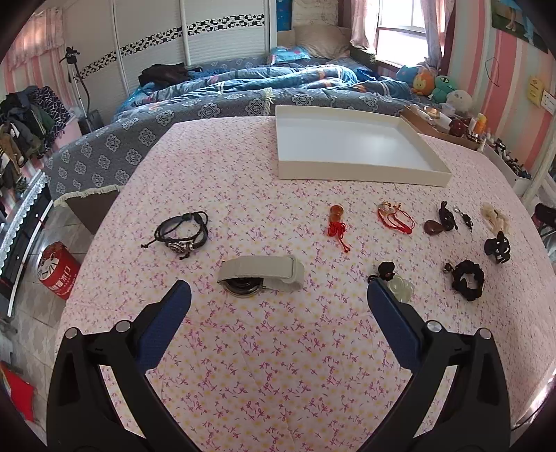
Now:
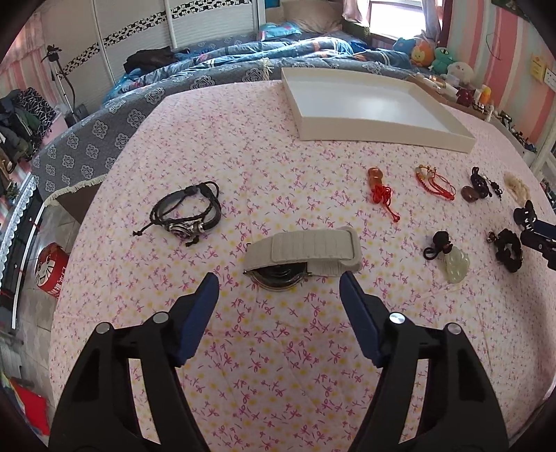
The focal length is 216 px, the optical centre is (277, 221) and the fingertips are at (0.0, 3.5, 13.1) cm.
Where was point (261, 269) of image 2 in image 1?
[228, 280]
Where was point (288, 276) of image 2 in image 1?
[249, 287]
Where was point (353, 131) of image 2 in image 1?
[324, 172]
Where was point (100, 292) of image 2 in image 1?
[110, 287]
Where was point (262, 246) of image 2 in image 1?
[230, 264]
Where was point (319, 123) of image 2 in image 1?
[293, 166]
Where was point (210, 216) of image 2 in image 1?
[199, 238]
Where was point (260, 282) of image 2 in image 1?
[229, 290]
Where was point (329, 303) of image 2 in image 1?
[278, 310]
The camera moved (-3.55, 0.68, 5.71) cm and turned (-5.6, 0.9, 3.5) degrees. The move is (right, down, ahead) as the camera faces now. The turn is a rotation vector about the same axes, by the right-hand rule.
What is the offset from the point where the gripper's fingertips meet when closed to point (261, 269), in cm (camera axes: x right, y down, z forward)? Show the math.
Match in image 1: (228, 280)
Lens distortion: small
Without the rotation = (228, 280) rotated by (5.6, -0.9, -3.5) degrees = (229, 261)
Shift in x = 229 - 261 = -32 px
Pixels from centre = 229 - 277 = -48 px
Depth = (focal length · move right - pixels from centre · move ahead) / shift = (216 · (-3.55) - (-48) · 5.71) / (-32) = (-766.8 - (-274.08)) / (-32) = -492.72 / (-32) = 15.4 cm
Right of the camera = (x - centre x) · depth / focal length = (261 - 277) · 15.4 / 216 = -1.1 cm
Down from the camera = (y - centre y) · depth / focal length = (269 - 221) · 15.4 / 216 = 3.4 cm
From the fingertips = (right, down, depth) - fingertips = (-1.1, 3.4, 15.4) - (0.0, 3.5, 13.1) = (-1.1, -0.1, 2.3) cm
Between the fingers? no
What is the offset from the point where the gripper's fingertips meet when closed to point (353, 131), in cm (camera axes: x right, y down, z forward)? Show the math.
Match in image 1: (324, 172)
Lens distortion: too large to triangulate
Depth ≈ 24.0 cm
Right of the camera ≈ 9.5 cm
Down from the camera ≈ -11.3 cm
From the fingertips = (right, down, depth) - fingertips = (9.5, -11.3, 24.0) - (0.0, 3.5, 13.1) = (9.5, -14.8, 10.9) cm
Between the fingers? no
